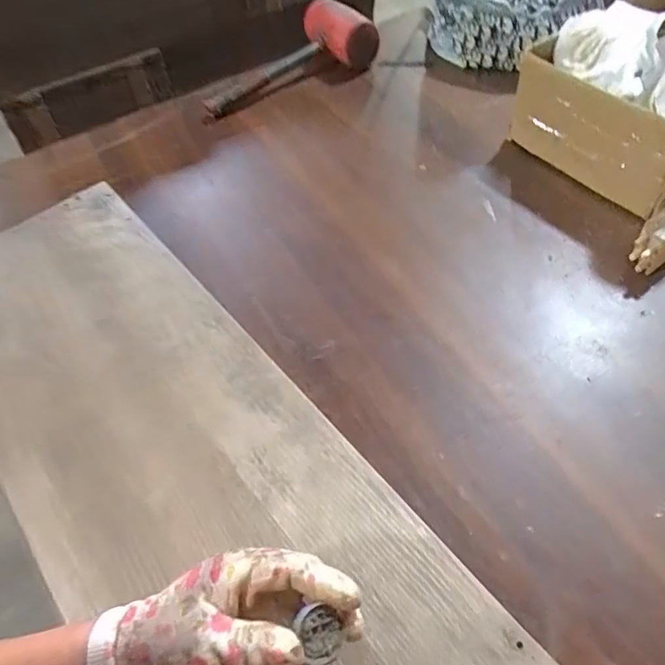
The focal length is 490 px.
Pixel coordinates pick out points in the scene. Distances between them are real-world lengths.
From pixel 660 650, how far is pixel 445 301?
0.372 m

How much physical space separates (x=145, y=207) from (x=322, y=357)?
1.213 ft

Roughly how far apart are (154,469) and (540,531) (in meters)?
0.338

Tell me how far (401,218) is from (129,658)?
543 mm

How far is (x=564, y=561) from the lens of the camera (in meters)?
0.385

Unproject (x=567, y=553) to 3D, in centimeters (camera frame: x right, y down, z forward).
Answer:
(19.8, 18.6, 38.8)

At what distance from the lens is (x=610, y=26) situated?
1.738 ft

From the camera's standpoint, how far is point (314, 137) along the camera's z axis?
2.458 feet

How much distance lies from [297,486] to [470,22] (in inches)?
27.95

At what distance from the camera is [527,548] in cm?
39.7

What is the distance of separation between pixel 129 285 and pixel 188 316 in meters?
0.099

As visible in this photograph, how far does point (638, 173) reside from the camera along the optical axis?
0.542 m

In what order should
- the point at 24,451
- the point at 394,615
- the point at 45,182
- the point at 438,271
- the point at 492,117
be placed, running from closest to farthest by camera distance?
1. the point at 394,615
2. the point at 24,451
3. the point at 438,271
4. the point at 492,117
5. the point at 45,182

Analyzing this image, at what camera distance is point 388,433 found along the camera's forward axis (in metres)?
0.475

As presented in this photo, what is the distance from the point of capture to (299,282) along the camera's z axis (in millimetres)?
633

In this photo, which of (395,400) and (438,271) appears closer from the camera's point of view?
(395,400)

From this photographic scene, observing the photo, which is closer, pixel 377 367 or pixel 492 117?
pixel 377 367

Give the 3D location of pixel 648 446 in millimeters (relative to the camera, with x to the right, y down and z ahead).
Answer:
(294, 106, 422)

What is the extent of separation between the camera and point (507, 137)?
0.680 metres

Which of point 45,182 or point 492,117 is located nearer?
point 492,117

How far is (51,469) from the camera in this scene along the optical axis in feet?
1.523

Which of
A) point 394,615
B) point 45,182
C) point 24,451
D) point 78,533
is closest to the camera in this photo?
point 394,615

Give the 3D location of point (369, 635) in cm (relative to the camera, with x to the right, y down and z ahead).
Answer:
(2.8, 21.4, 34.5)
